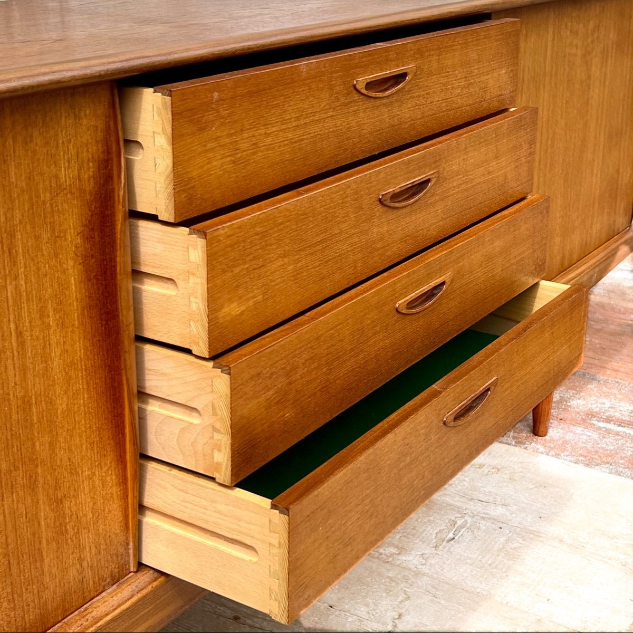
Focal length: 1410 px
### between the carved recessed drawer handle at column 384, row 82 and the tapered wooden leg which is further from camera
tapered wooden leg

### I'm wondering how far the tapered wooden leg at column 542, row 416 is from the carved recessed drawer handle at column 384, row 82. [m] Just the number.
0.73

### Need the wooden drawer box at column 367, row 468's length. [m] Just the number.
0.56

